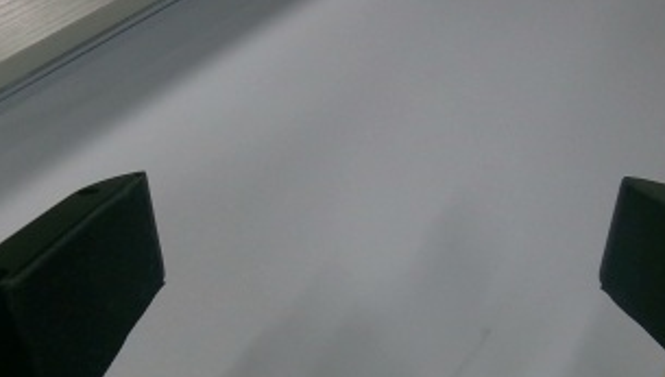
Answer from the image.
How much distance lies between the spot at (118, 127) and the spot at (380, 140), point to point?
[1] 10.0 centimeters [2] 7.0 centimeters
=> [1] 10.0 centimeters
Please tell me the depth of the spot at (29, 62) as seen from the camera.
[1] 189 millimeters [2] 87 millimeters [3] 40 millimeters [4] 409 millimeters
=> [1] 189 millimeters
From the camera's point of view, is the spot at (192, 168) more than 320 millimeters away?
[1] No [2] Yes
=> [1] No
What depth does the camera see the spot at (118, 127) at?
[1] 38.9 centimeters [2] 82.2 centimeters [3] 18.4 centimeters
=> [3] 18.4 centimeters
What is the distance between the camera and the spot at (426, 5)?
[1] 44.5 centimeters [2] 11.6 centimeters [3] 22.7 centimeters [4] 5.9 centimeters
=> [3] 22.7 centimeters
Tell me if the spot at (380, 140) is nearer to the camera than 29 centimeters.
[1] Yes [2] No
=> [1] Yes
